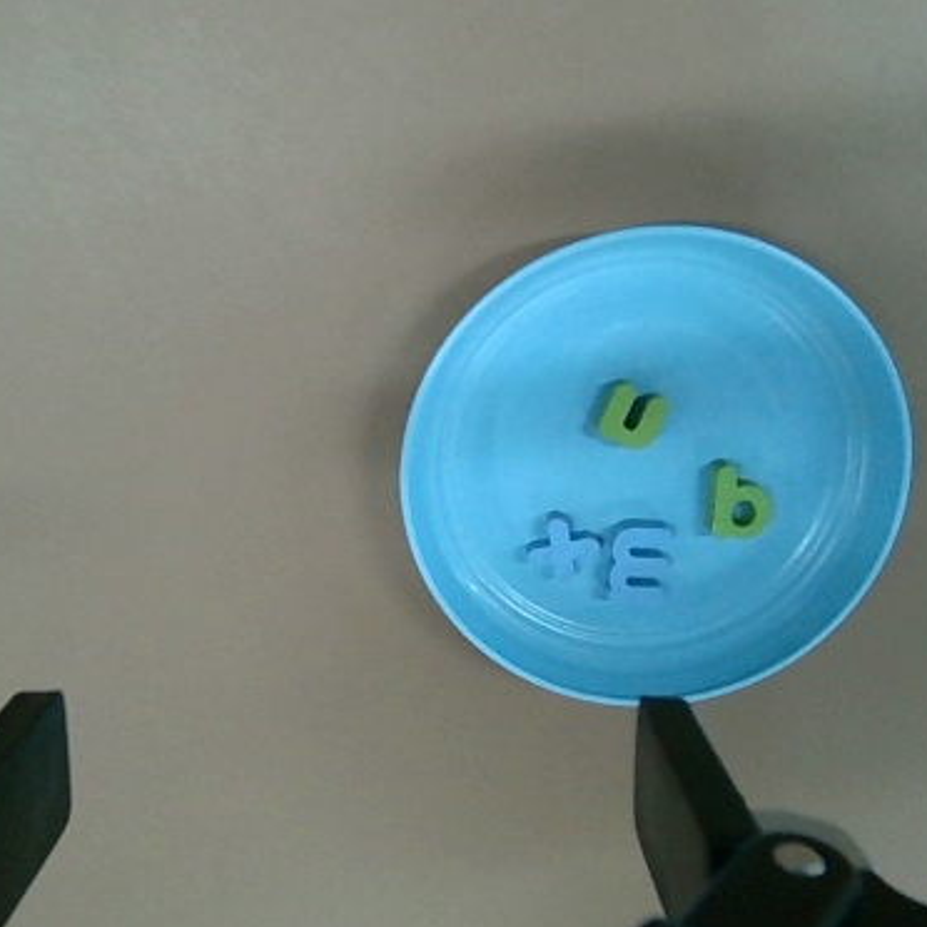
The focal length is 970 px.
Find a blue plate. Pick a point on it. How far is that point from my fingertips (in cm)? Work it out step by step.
Where the fingertips would meet: at (351, 752), depth ≈ 16.4 cm
Blue plate: at (621, 551), depth ≈ 40.0 cm
Forward = object depth - fingertip depth = 40.0 - 16.4 = 23.6 cm
Right of the fingertips ≈ 9.7 cm
Down from the fingertips ≈ 0.6 cm
Total distance = sqrt(forward^2 + right^2 + down^2) = sqrt(23.6^2 + 9.7^2 + 0.6^2) = 25.5 cm
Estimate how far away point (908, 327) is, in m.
0.389
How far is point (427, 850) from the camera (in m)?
0.451
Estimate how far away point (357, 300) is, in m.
0.388
